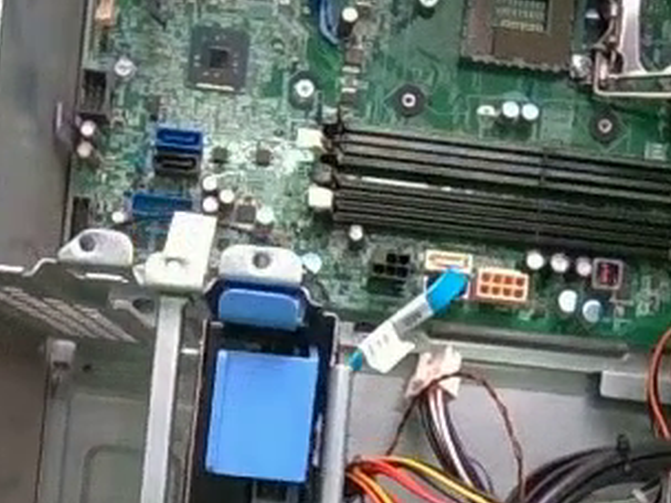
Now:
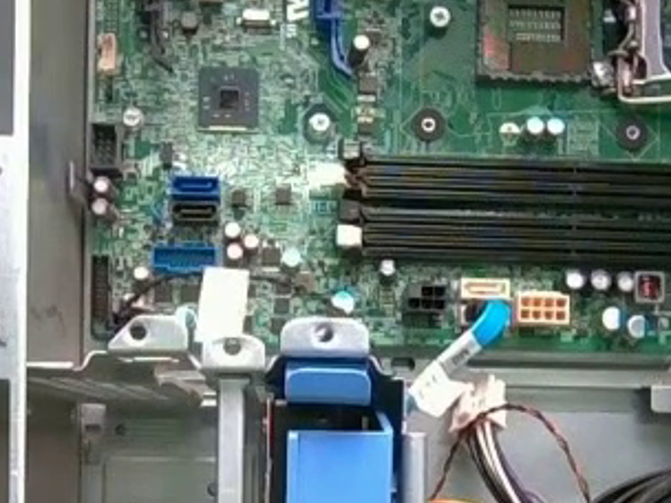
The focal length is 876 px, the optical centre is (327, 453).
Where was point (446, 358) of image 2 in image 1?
[398, 318]
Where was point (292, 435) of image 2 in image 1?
[222, 354]
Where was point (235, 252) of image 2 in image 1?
[210, 205]
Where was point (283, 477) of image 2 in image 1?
[210, 394]
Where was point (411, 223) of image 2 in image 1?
[382, 193]
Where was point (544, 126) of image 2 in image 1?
[519, 111]
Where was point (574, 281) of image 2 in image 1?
[535, 262]
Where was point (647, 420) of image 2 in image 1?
[597, 404]
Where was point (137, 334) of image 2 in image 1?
[86, 246]
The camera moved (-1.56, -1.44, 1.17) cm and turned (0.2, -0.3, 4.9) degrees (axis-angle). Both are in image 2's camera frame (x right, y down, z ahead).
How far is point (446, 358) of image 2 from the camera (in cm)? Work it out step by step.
Match in image 1: (398, 318)
Lens distortion: small
Corrected for the turn = (398, 318) rotated by (-0.2, 0.3, -4.9) degrees = (391, 315)
Shift in x = 391 - 446 = -55 px
Pixels from centre = 391 - 327 = 64 px
Depth = (focal length · move right - pixels from centre · move ahead) / shift = (876 · (-1.56) - 64 · 1.17) / (-55) = (-1366.56 - 74.88) / (-55) = -1441.44 / (-55) = 26.2 cm
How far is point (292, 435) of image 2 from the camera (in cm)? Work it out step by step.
Match in image 1: (222, 354)
Lens distortion: small
Corrected for the turn = (222, 354) rotated by (-0.2, 0.3, -4.9) degrees = (219, 366)
Shift in x = 219 - 292 = -73 px
Pixels from centre = 219 - 327 = -108 px
Depth = (focal length · move right - pixels from centre · move ahead) / shift = (876 · (-1.56) - (-108) · 1.17) / (-73) = (-1366.56 - (-126.36)) / (-73) = -1240.2 / (-73) = 17.0 cm
